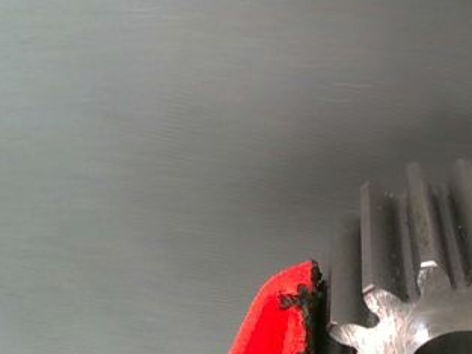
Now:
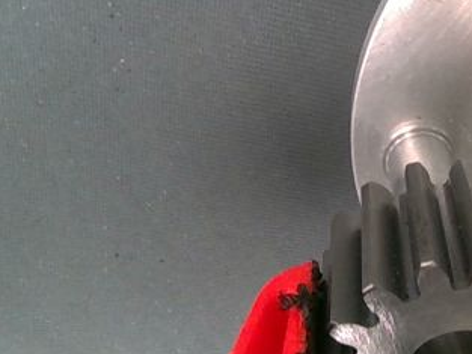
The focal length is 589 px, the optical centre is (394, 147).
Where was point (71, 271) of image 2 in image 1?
[223, 164]
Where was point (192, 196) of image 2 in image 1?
[373, 85]
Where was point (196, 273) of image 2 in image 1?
[355, 177]
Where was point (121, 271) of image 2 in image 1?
[276, 169]
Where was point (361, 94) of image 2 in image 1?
out of view
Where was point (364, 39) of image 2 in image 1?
out of view
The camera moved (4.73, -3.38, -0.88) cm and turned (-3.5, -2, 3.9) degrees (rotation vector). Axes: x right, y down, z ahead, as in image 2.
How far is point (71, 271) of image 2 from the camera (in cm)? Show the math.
Match in image 1: (223, 164)
Lens distortion: small
Corrected for the turn = (223, 164) rotated by (3.5, 2, -3.9) degrees = (245, 139)
Disparity in x = 245 - 71 = 174 px
Pixels from centre = 245 - 394 = -149 px
Depth = (focal length × move right - pixels from centre × move ahead) / disparity = (589 × 4.73 - (-149) × (-0.88)) / 174 = (2785.97 - 131.12) / 174 = 2654.85 / 174 = 15.3 cm
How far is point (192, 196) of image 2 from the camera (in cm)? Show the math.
Match in image 1: (373, 85)
Lens distortion: small
Corrected for the turn = (373, 85) rotated by (3.5, 2, -3.9) degrees = (388, 49)
Disparity in x = 388 - 192 = 196 px
Pixels from centre = 388 - 394 = -6 px
Depth = (focal length × move right - pixels from centre × move ahead) / disparity = (589 × 4.73 - (-6) × (-0.88)) / 196 = (2785.97 - 5.28) / 196 = 2780.69 / 196 = 14.2 cm
